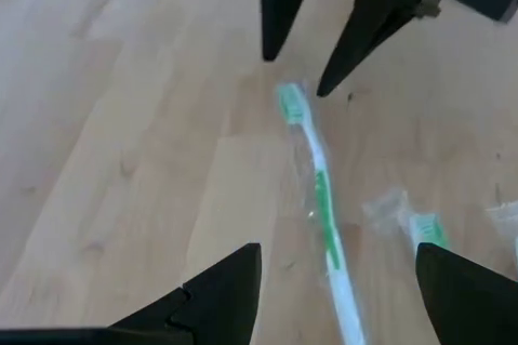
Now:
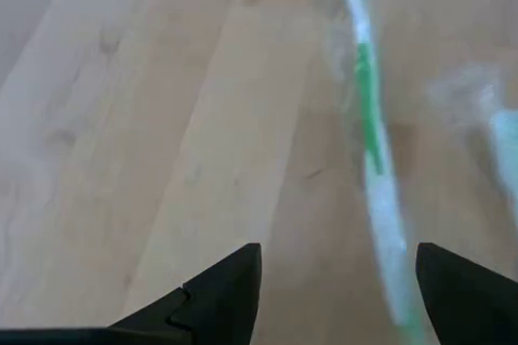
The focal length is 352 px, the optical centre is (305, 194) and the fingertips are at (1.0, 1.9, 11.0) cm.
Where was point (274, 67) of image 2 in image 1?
[255, 188]
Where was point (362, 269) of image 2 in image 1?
[330, 341]
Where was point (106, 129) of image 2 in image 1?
[128, 239]
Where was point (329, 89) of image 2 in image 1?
[296, 205]
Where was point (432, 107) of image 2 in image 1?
[369, 217]
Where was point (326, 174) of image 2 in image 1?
[298, 266]
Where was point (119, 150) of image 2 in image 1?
[140, 256]
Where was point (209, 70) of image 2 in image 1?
[206, 189]
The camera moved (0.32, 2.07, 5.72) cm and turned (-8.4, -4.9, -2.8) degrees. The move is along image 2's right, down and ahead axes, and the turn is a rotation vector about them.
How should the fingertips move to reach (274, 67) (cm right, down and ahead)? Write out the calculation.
Same point in image 1: (255, 188)
Lens distortion: small
Corrected for the turn = (255, 188) rotated by (8.4, 4.9, 2.8) degrees = (287, 134)
Disparity in y = 134 - 67 = 67 px
Pixels from centre = 134 - 194 = -60 px
Depth = (focal length * move down - pixels from centre * move ahead) / disparity = (352 * 2.07 - (-60) * 5.72) / 67 = (728.64 - (-343.2)) / 67 = 1071.84 / 67 = 16.0 cm
Right of the camera = (x - centre x) * depth / focal length = (274 - 305) * 16.0 / 352 = -1.4 cm
Down from the camera = (y - centre y) * depth / focal length = (67 - 194) * 16.0 / 352 = -5.8 cm
Offset = (right, down, depth) - fingertips = (-1.4, -5.8, 16.0) - (1.0, 1.9, 11.0) = (-2.4, -7.7, 5.0) cm
Between the fingers? no
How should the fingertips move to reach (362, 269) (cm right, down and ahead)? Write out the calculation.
Same point in image 1: (330, 341)
Lens distortion: small
Corrected for the turn = (330, 341) rotated by (8.4, 4.9, 2.8) degrees = (353, 286)
Disparity in y = 286 - 269 = 17 px
Pixels from centre = 286 - 194 = 92 px
Depth = (focal length * move down - pixels from centre * move ahead) / disparity = (352 * 2.07 - 92 * 5.72) / 17 = (728.64 - 526.24) / 17 = 202.4 / 17 = 11.9 cm
Right of the camera = (x - centre x) * depth / focal length = (362 - 305) * 11.9 / 352 = 1.9 cm
Down from the camera = (y - centre y) * depth / focal length = (269 - 194) * 11.9 / 352 = 2.5 cm
Offset = (right, down, depth) - fingertips = (1.9, 2.5, 11.9) - (1.0, 1.9, 11.0) = (0.9, 0.6, 0.9) cm
Between the fingers? maybe
